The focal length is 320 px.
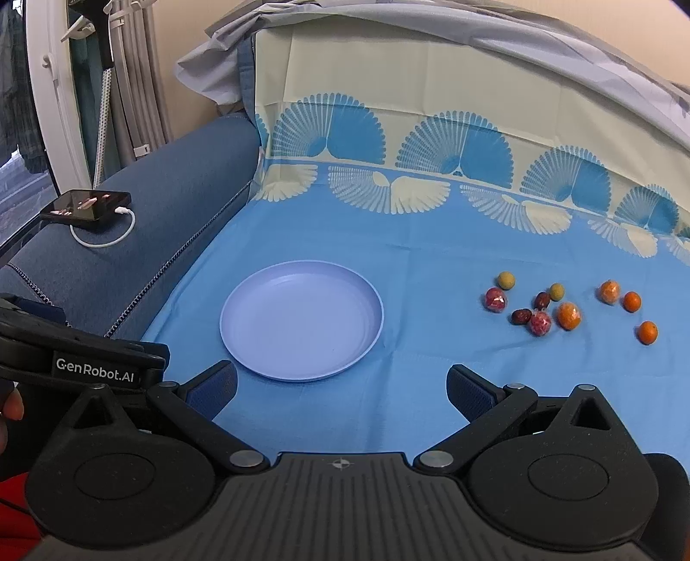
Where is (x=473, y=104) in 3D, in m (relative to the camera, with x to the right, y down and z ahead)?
(0.286, -0.409, 0.587)

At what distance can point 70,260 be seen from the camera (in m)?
0.280

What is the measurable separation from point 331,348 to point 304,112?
0.552m

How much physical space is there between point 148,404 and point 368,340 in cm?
30.1

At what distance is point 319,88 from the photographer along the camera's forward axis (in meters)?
0.626

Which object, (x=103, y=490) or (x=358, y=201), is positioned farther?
(x=358, y=201)

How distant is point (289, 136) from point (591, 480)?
76.9 cm

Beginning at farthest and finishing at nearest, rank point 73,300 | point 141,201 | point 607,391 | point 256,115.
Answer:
point 256,115, point 141,201, point 607,391, point 73,300

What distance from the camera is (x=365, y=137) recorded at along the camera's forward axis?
671 mm

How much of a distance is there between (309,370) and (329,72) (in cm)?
63.2

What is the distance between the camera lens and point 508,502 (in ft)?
0.134

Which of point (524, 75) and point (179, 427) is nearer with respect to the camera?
point (179, 427)

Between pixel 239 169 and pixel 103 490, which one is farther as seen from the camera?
pixel 239 169

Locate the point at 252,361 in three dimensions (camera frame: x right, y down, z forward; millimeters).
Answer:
(-104, 82, 352)

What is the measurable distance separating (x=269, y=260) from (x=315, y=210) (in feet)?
0.562

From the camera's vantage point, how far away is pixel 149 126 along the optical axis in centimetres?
83.6

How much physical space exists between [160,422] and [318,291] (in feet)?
1.211

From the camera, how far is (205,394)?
3.95 inches

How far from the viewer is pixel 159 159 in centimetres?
48.3

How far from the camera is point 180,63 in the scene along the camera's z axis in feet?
1.891

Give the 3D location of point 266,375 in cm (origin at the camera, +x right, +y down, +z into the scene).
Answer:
(-8.2, 9.1, 32.9)

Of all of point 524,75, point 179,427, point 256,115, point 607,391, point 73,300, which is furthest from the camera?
point 256,115

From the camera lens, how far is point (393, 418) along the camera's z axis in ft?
0.996
